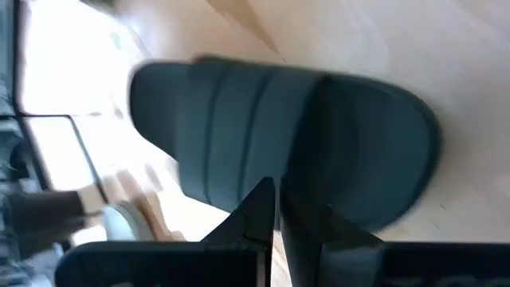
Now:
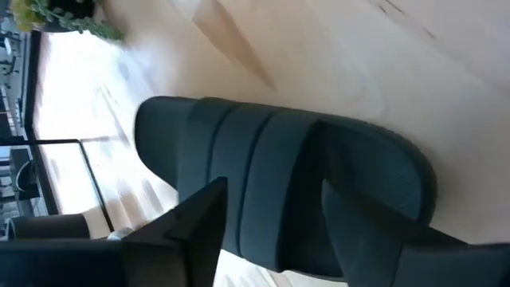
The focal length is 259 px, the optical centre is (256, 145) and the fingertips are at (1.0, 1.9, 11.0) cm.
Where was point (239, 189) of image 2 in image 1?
[240, 151]
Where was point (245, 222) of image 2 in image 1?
[247, 183]
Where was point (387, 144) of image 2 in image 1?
[394, 96]
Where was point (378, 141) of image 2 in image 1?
[385, 93]
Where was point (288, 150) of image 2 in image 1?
[292, 107]
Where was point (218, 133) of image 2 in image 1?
[218, 97]
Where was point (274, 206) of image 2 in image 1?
[277, 165]
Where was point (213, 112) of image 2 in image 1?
[209, 75]
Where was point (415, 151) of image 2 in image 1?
[423, 103]
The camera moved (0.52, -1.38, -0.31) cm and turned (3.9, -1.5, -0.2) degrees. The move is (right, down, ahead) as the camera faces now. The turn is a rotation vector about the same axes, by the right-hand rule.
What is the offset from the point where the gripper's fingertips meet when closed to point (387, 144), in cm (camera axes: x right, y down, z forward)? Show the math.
In image 1: (394, 96)
Lens distortion: small
With the camera's turn undone = (394, 96) rotated by (-3.9, 1.5, 0.2) degrees = (401, 114)
Parallax in y = 114 - 144 = -30 px
Pixels from centre = 114 - 145 = -31 px
Depth = (focal length × move down - pixels from centre × move ahead) / parallax = (259 × (-1.38) - (-31) × (-0.31)) / (-30) = (-357.42 - 9.61) / (-30) = -367.03 / (-30) = 12.2 cm
Right of the camera = (x - centre x) × depth / focal length = (387 - 256) × 12.2 / 259 = 6.2 cm
Down from the camera = (y - centre y) × depth / focal length = (144 - 145) × 12.2 / 259 = 0.0 cm
Offset = (right, down, depth) - fingertips = (6.2, 0.0, 12.2) - (1.0, 1.9, 11.0) = (5.2, -1.9, 1.2) cm
Is that point where the fingertips would close? no
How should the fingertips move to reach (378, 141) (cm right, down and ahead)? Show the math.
In image 1: (385, 93)
Lens distortion: small
With the camera's turn undone = (385, 93) rotated by (-3.9, 1.5, 0.2) degrees = (392, 111)
Parallax in y = 111 - 141 = -30 px
Pixels from centre = 111 - 145 = -34 px
Depth = (focal length × move down - pixels from centre × move ahead) / parallax = (259 × (-1.38) - (-34) × (-0.31)) / (-30) = (-357.42 - 10.54) / (-30) = -367.96 / (-30) = 12.3 cm
Right of the camera = (x - centre x) × depth / focal length = (378 - 256) × 12.3 / 259 = 5.8 cm
Down from the camera = (y - centre y) × depth / focal length = (141 - 145) × 12.3 / 259 = -0.2 cm
Offset = (right, down, depth) - fingertips = (5.8, -0.2, 12.3) - (1.0, 1.9, 11.0) = (4.8, -2.1, 1.3) cm
Is that point where the fingertips would close? no
